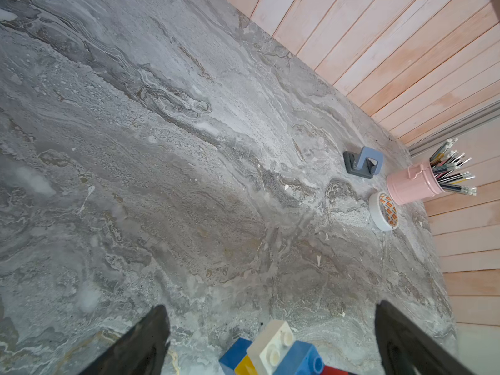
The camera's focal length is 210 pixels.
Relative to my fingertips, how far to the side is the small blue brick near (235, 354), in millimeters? 40 mm left.
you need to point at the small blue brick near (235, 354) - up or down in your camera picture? Down.
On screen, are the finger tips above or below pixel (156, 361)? Above.
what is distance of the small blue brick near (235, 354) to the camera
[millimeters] About 228 mm.
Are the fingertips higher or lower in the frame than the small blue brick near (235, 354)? Higher.
